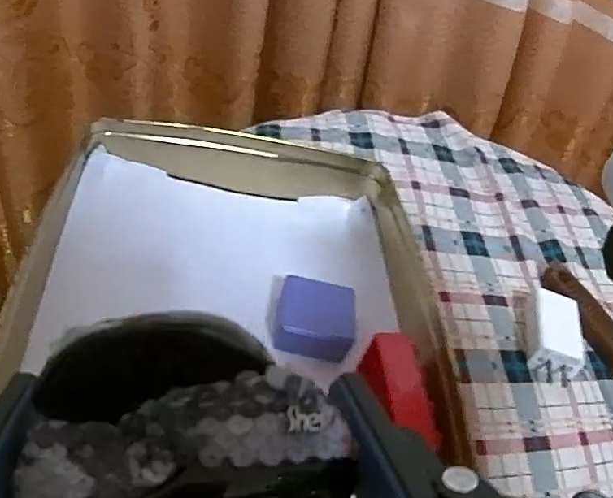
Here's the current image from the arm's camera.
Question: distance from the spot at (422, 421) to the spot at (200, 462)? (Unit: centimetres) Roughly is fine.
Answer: 15 cm or so.

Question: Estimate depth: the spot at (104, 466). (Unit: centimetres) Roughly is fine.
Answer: I'd say 8 cm.

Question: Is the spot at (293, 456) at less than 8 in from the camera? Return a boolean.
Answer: True

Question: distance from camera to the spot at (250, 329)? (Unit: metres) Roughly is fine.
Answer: Around 0.25 m.

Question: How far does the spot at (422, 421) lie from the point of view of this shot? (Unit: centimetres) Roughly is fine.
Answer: Roughly 20 cm.

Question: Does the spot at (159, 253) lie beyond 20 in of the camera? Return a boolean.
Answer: False

